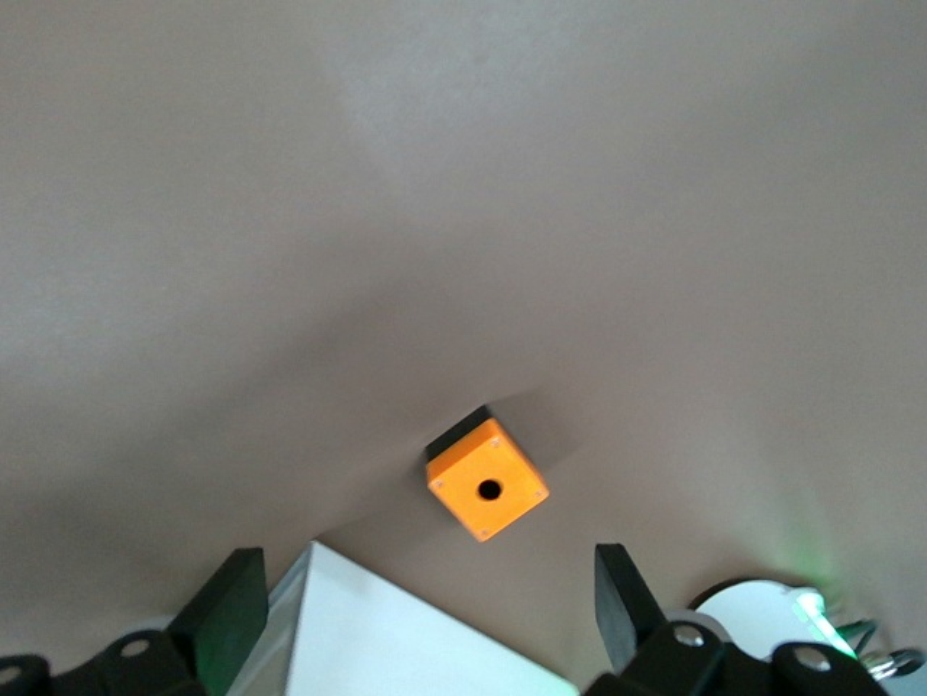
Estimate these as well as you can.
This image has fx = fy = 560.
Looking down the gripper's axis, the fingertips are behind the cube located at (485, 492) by 0.307 metres.
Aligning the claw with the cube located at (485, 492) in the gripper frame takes 0.030 metres right and 0.098 metres down.
